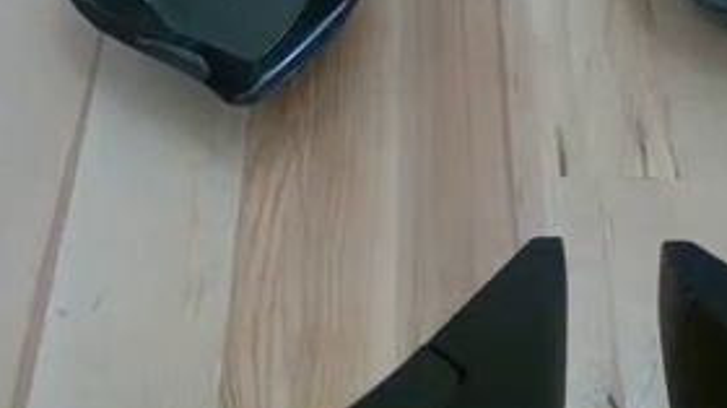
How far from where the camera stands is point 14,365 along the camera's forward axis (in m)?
0.23

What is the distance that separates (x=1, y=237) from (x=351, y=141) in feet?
0.31

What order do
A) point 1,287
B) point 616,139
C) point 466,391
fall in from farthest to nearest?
point 616,139 > point 1,287 > point 466,391

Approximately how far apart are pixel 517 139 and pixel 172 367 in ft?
0.38

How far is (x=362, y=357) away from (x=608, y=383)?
0.07m

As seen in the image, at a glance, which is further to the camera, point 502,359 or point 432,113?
point 432,113

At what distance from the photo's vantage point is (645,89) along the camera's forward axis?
0.27 m

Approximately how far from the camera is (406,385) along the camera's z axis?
0.07 metres

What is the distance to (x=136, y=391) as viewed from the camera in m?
0.23

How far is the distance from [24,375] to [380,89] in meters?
0.12

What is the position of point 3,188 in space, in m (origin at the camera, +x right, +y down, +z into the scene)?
(-0.094, -0.005, 0.250)

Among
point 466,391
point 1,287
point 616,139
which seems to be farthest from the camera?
point 616,139

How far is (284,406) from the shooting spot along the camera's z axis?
227mm

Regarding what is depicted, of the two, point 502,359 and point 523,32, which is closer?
point 502,359

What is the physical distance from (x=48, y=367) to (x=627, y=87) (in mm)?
183

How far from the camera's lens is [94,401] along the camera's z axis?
0.23 metres

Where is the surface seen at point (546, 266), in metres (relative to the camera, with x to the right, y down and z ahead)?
(0.021, 0.007, 0.096)

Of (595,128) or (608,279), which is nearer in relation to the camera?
(608,279)

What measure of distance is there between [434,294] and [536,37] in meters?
0.10

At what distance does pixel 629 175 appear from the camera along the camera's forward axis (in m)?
0.25

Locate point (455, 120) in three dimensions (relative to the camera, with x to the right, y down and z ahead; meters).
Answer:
(0.029, -0.026, 0.260)

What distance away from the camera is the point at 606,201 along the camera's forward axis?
25.0cm

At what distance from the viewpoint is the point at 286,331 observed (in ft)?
0.77
